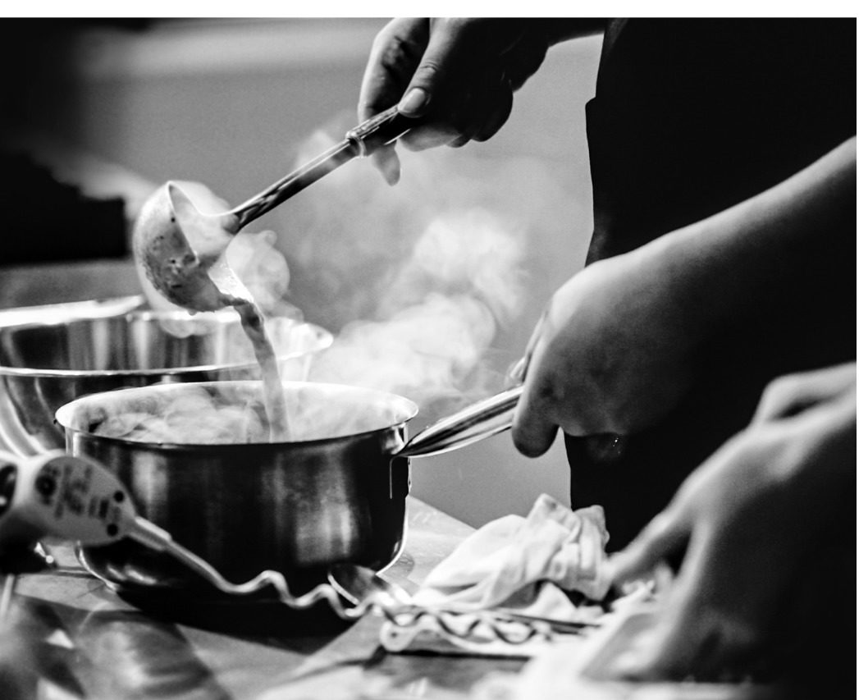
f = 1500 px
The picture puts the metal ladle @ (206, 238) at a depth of 0.892 m.
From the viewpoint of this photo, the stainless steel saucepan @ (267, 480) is 0.774 m away.
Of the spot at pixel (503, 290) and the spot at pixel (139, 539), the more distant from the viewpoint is the spot at pixel (503, 290).
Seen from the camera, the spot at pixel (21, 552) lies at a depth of 0.779 m.
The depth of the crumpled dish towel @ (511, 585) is 0.772 m.
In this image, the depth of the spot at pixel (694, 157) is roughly 0.886 m.
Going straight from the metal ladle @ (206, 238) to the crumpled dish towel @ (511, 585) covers 0.283 m.
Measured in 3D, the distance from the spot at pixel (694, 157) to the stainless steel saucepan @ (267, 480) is 0.321 m.
